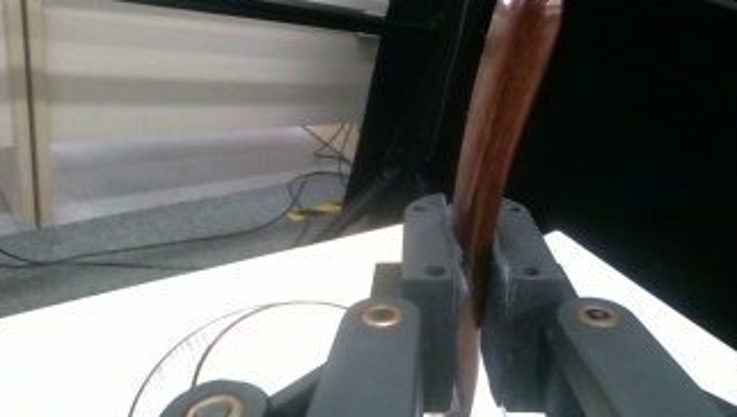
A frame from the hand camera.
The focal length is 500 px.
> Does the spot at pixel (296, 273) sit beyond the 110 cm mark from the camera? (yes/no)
no
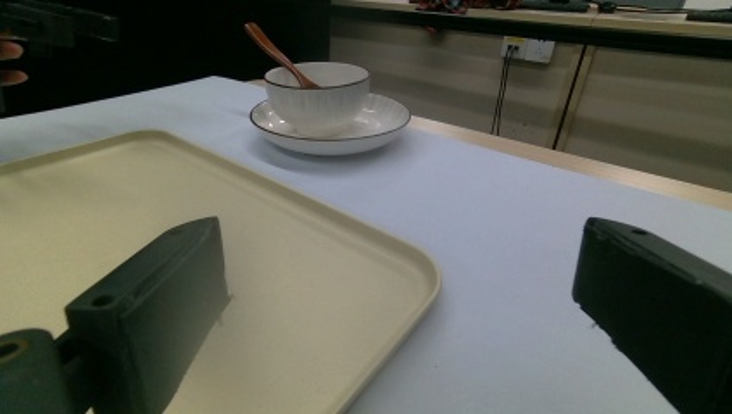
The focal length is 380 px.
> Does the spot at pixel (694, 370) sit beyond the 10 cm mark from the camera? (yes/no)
no
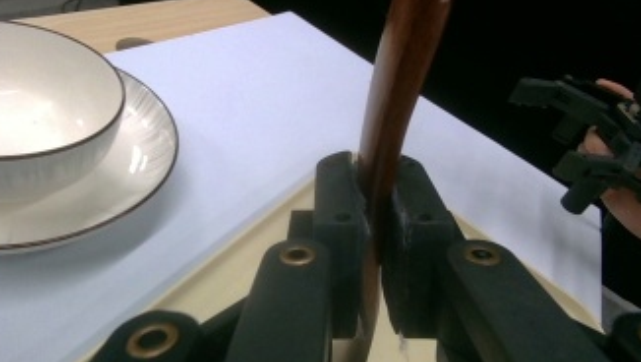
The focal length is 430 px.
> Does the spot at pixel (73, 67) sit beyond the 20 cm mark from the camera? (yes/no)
yes
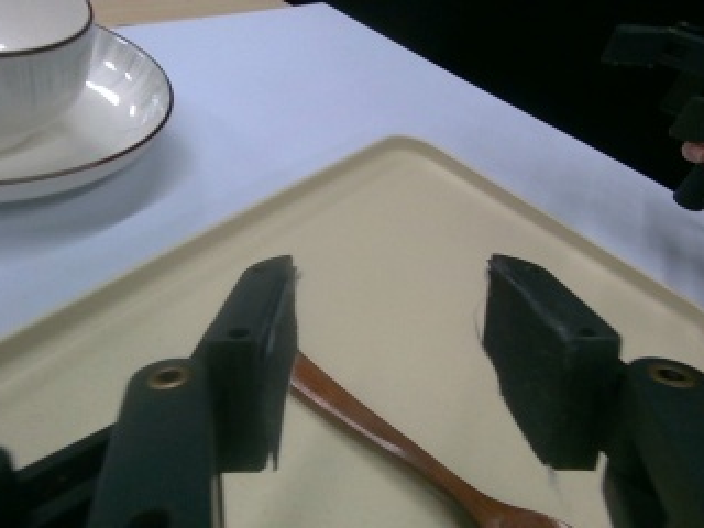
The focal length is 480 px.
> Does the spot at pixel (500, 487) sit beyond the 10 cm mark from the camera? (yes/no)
yes
